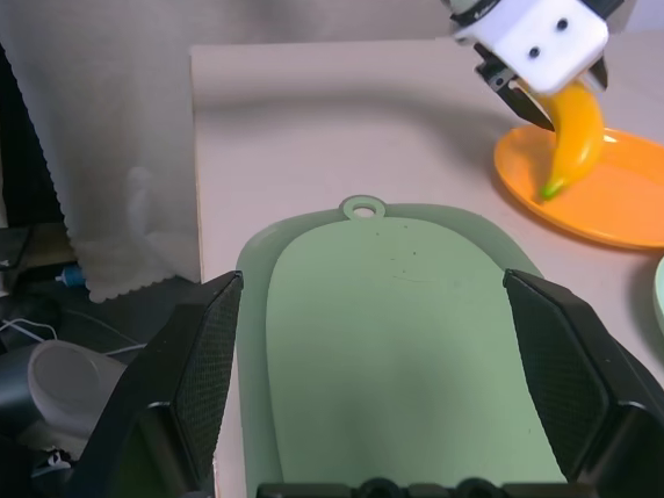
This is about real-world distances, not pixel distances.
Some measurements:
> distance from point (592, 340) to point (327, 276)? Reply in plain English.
Just about 23.3 cm.
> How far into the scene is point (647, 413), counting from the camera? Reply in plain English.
The camera is 7.4 cm from point (647, 413).
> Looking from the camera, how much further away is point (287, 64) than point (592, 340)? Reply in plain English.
50.0 cm farther.
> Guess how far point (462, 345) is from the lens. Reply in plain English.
Roughly 27.8 cm.
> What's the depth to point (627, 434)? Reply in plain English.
Its depth is about 7.7 cm.
